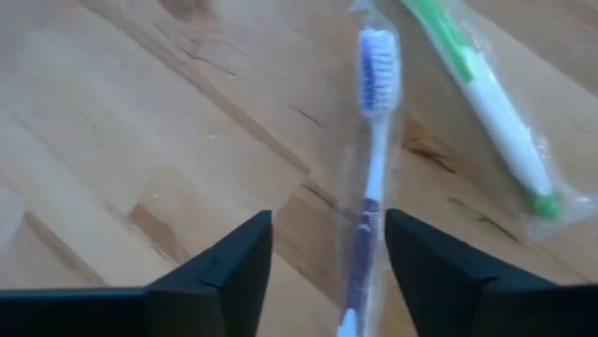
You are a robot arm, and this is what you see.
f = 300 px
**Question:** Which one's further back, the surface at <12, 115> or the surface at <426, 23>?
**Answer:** The surface at <12, 115>

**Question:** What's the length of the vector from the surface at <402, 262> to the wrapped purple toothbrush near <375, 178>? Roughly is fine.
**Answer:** 4 centimeters

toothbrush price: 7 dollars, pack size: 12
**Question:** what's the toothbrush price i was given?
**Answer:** 7 dollars

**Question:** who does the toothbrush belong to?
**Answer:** i can't tell who owns it from a photo.

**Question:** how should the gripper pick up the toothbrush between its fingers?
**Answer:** close gently around the handle and keep off the bristles so the thin wrapper doesn't tear.

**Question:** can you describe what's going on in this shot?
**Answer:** a gripper with two dark fingers is over a wooden surface, with a purple and white toothbrush in clear plastic between them. another wrapped item, green and white, lies off to the right. the picture is a bit blurry.

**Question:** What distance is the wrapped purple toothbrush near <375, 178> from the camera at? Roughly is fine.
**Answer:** 13 centimeters

